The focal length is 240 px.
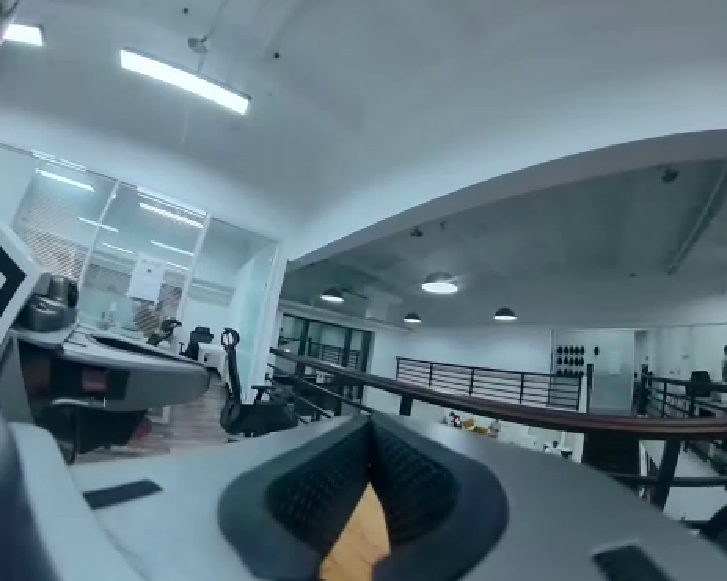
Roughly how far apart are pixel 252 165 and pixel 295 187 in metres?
0.618

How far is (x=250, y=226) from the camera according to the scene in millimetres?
2594

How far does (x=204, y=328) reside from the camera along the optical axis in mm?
3861

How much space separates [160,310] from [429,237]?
3844mm

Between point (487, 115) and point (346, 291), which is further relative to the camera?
point (346, 291)

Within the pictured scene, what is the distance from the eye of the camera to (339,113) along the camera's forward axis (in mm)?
2254

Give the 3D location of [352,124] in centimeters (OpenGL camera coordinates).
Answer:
(-13.3, 188.3, -238.5)

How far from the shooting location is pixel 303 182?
297.1 cm

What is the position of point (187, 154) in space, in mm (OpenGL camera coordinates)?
(-2009, 1553, -2149)

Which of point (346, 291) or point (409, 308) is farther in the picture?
point (409, 308)

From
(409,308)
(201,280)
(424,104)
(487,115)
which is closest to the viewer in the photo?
(487,115)

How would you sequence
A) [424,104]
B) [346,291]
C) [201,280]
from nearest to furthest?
[424,104] < [201,280] < [346,291]

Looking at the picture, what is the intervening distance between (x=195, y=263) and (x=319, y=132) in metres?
2.037

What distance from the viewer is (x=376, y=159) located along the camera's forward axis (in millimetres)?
2024

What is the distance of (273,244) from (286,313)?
9.273ft

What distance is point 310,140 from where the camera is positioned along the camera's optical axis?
257.0 centimetres

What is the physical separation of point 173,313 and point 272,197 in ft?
5.767

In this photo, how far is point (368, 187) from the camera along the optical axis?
6.597 feet

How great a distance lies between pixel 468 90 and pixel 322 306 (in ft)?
16.241

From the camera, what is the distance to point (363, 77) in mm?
1906

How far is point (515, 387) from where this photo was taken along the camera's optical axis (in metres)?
4.545

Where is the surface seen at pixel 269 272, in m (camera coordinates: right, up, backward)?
(-1.150, 0.222, -2.787)

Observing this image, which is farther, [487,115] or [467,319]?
[467,319]
